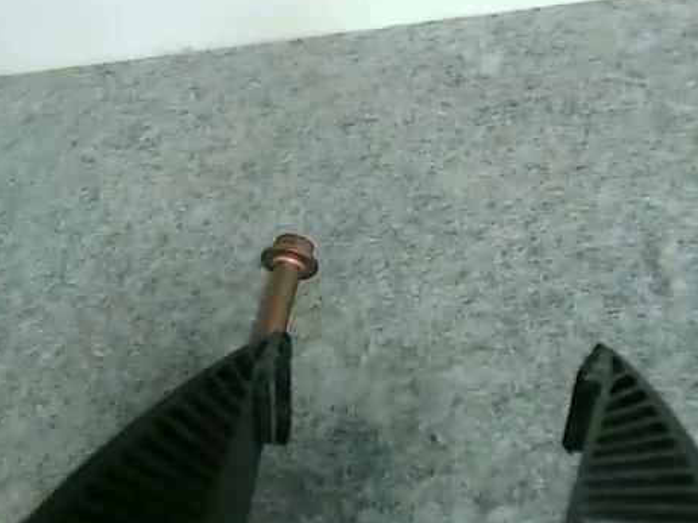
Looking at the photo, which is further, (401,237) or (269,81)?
(269,81)

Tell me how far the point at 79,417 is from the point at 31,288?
7.0 cm

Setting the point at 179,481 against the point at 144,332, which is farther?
the point at 144,332

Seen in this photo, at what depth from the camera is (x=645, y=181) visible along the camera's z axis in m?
0.243

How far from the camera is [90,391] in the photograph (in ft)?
0.785

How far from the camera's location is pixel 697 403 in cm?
19.3

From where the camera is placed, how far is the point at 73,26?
356 millimetres

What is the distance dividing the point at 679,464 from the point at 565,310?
0.129 meters

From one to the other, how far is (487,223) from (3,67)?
29.9 centimetres

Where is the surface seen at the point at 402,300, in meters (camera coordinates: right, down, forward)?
(0.018, 0.013, 0.234)

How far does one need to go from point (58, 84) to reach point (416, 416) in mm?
279

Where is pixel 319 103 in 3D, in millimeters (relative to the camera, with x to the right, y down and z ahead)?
(-13, -72, 309)

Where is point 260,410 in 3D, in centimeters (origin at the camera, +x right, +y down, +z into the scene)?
(-1.4, 2.4, 11.1)

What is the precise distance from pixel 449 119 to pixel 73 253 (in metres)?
0.166

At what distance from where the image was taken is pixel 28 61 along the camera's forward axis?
0.379 metres

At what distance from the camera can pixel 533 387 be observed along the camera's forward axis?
0.206 m

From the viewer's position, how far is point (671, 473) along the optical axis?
0.092m

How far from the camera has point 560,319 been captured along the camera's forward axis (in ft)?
0.714

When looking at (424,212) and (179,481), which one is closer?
(179,481)

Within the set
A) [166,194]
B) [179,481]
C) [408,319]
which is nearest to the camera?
[179,481]

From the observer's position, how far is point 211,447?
0.098 meters

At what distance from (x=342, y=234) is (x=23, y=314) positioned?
0.423 feet

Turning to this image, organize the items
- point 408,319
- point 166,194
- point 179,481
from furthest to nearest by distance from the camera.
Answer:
point 166,194 → point 408,319 → point 179,481
